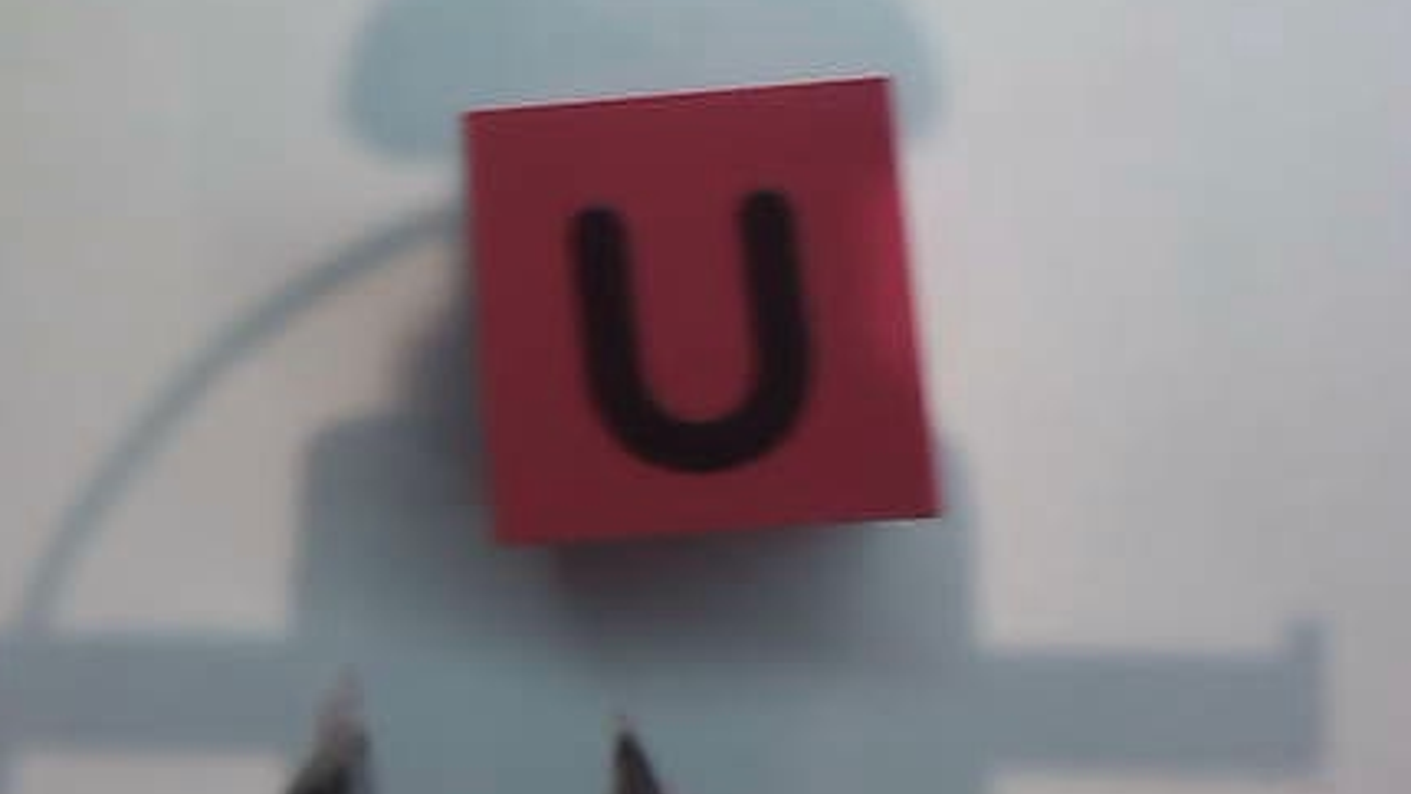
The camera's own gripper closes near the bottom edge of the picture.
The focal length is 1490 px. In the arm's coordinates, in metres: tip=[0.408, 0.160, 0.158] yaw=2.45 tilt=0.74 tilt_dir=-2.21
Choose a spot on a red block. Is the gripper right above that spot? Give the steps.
Red block: pixel (690, 254)
Where the gripper would land: (607, 606)
Gap right in the picture ≈ 0.013 m
Gap up in the picture ≈ 0.044 m
Picture right, in the arm's axes = (cos(yaw), sin(yaw)) = (cos(2.45), sin(2.45)) = (-0.770, 0.638)
Picture up, in the arm's axes = (-sin(yaw), cos(yaw)) = (-0.638, -0.770)
Move = gap right × picture right + gap up × picture up = 0.013 × (-0.770, 0.638) + 0.044 × (-0.638, -0.770) = (-0.038, -0.026) m
Goal = tip + move = (0.408, 0.160) + (-0.038, -0.026) = (0.370, 0.134) m
Distance to move = √((-0.038)² + (-0.026)²) = 0.046 m
Lined up (within 0.02 m)? 0.046 ≥ 0.02, so no
